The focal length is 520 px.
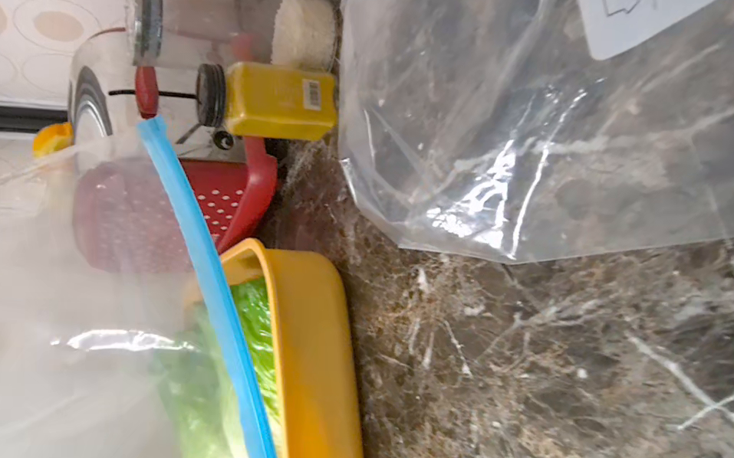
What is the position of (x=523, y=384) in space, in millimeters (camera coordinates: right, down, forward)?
(74, 71, 255)

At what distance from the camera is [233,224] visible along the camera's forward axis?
0.546 m

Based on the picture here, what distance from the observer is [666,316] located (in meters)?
0.199

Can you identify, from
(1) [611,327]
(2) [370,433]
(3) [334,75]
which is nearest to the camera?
(1) [611,327]

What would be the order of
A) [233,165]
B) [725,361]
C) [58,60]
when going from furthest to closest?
[58,60] → [233,165] → [725,361]

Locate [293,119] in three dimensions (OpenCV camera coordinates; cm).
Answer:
(-5.8, -7.7, 39.6)

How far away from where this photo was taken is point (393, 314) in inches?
13.78

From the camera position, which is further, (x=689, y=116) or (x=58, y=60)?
(x=58, y=60)

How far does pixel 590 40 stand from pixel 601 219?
65mm

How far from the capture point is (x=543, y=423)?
24.5cm

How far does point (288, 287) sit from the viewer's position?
361mm

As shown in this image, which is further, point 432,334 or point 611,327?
point 432,334

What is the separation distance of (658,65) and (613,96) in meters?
0.019

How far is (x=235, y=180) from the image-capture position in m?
0.490

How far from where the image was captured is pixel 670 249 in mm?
199

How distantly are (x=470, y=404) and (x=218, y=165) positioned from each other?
31.5 centimetres

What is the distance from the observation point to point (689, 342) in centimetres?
19.2

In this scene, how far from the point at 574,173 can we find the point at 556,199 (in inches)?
0.52

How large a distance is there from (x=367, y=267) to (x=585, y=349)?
7.08 inches

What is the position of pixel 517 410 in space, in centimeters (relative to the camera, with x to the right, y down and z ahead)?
(7.3, 8.5, 25.8)

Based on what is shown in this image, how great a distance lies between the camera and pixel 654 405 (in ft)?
0.661

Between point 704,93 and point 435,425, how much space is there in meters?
0.209

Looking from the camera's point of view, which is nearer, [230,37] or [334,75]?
[230,37]
